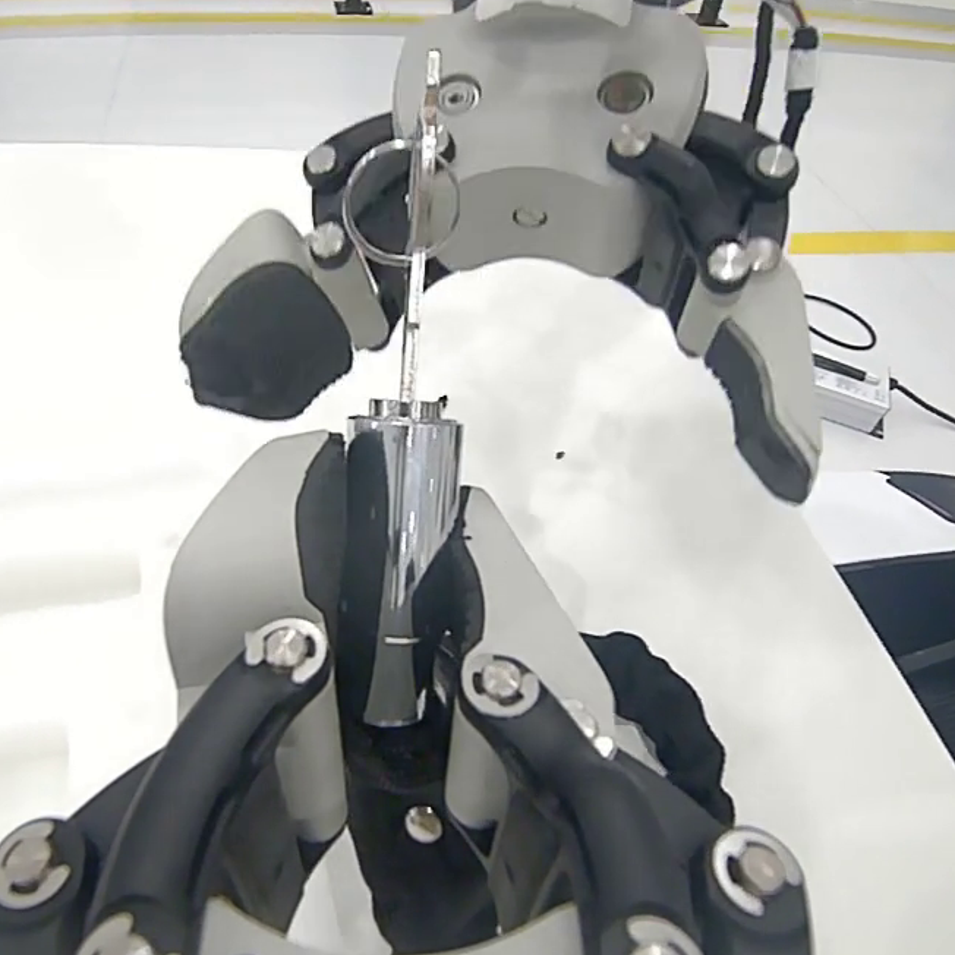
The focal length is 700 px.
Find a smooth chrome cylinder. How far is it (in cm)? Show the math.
Pixel: (400, 450)
Edge pixels: (401, 726), (404, 402)
Apparent size = √((404 - 401)² + (726 - 402)²) = 324 px
Real size ≈ 5.1 cm
Depth = focal length · real size / apparent size = 700 · 5.1 / 324 = 11.0 cm
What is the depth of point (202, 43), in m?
2.37
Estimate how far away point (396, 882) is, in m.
0.12
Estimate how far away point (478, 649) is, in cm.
9.1
